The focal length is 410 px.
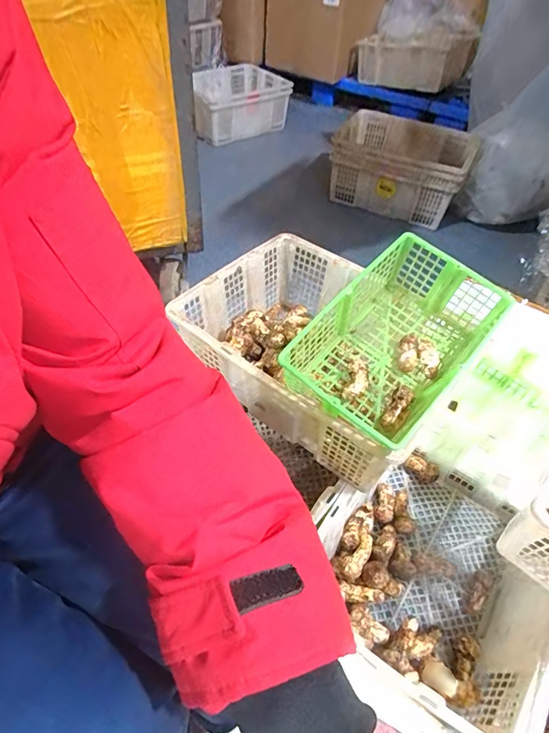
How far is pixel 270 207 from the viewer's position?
5.720 feet

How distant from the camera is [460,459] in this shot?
85.1cm

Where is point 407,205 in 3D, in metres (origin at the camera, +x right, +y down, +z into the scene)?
(0.477, -0.562, 1.586)

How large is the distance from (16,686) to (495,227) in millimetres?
1816

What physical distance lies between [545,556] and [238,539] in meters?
0.50

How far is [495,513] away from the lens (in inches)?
32.95

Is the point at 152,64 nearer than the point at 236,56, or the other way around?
the point at 152,64

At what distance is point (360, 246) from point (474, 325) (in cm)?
99.0

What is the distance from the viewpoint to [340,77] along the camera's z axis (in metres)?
2.32

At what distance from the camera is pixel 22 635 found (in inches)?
9.82

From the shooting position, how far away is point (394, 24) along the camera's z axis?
2374mm

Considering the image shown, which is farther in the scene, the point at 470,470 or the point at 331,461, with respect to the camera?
the point at 470,470

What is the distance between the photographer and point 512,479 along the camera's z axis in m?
0.79

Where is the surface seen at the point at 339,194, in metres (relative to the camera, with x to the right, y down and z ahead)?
(0.251, -0.646, 1.712)

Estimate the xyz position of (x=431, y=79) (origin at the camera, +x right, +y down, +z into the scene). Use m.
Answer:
(0.716, -1.283, 2.091)

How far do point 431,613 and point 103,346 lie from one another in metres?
0.74

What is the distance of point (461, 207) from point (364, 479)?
1.37 metres

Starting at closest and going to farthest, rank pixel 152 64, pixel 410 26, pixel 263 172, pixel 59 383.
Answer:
1. pixel 59 383
2. pixel 152 64
3. pixel 263 172
4. pixel 410 26

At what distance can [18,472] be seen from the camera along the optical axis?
0.34m

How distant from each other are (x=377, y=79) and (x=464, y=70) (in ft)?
1.42

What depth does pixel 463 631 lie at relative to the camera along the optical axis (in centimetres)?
68.1

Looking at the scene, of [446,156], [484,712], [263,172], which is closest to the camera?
[484,712]

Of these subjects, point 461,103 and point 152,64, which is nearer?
point 152,64
